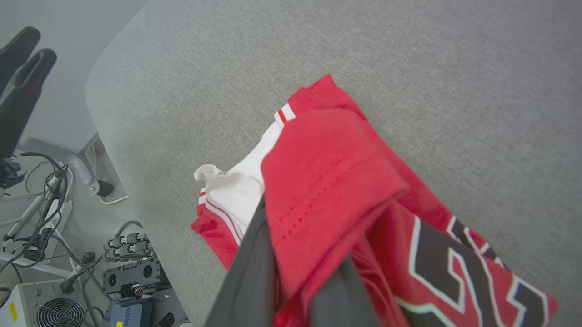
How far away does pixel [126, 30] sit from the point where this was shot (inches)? approximately 16.2 in
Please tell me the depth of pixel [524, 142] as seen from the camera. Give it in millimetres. approximately 149 mm
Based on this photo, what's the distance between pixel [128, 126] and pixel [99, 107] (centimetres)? approximately 10.6 cm
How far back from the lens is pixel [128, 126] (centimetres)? approximately 31.0 cm
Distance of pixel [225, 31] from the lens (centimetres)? approximately 29.4 cm
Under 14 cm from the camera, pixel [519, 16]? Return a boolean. false
